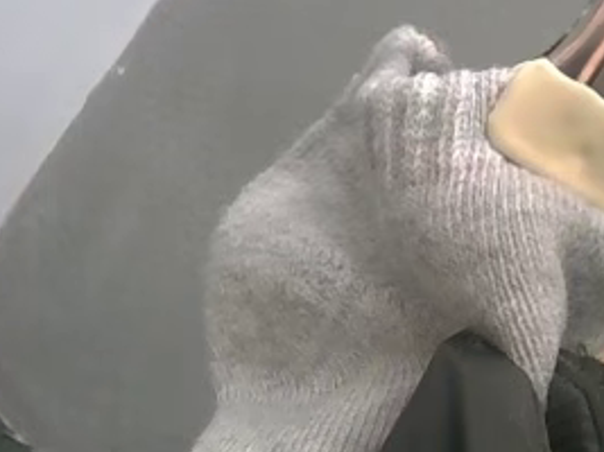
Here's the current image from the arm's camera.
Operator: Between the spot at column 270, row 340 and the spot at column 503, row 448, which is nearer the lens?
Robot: the spot at column 503, row 448
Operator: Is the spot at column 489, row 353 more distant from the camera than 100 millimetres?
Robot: nope
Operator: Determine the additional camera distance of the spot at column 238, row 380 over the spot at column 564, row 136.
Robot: ~21 millimetres
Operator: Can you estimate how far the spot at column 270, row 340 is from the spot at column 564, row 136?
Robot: ~45 millimetres
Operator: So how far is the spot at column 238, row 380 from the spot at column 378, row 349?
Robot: ~20 millimetres
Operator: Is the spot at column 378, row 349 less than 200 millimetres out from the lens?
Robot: yep
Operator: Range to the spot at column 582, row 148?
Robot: ~92 millimetres
